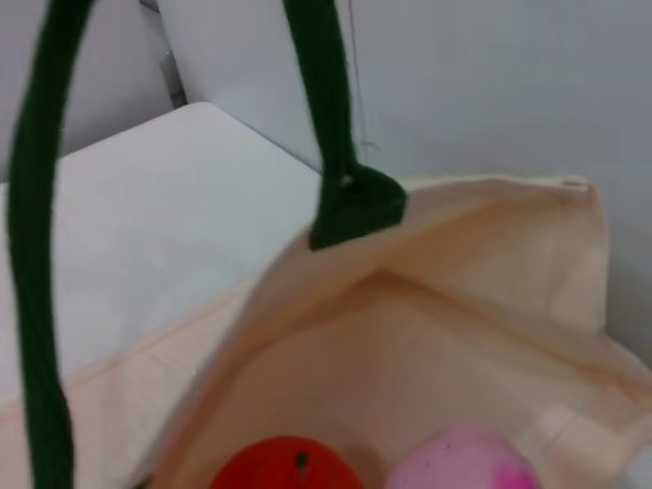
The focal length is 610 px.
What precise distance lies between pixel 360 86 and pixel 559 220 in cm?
18.9

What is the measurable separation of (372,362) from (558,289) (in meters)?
0.13

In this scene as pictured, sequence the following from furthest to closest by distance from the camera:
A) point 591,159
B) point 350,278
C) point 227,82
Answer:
point 227,82, point 350,278, point 591,159

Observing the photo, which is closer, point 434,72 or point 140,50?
point 434,72

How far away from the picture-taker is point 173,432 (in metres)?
0.39

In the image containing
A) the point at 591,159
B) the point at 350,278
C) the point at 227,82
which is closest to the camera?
the point at 591,159

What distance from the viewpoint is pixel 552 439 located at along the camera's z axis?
0.36 metres

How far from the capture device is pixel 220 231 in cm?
54.9

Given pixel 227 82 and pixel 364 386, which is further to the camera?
pixel 227 82

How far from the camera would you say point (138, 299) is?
19.49 inches

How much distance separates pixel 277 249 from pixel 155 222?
132 millimetres

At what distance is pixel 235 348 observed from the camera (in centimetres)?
43.5

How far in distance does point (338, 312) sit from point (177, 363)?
0.12 metres

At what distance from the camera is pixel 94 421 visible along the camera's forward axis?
0.41m

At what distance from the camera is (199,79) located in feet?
2.50

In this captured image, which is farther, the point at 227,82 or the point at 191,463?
the point at 227,82

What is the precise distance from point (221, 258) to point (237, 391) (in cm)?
14.3

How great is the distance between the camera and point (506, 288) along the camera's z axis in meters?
0.43

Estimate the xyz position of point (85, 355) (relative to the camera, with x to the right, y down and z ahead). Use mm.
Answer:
(-181, 80, 454)

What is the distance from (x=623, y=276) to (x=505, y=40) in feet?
0.49

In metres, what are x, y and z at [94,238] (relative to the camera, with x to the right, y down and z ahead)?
(-0.218, -0.006, 0.567)

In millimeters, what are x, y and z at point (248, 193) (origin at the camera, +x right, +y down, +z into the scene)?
(-81, -51, 591)

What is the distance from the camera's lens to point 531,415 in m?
0.37
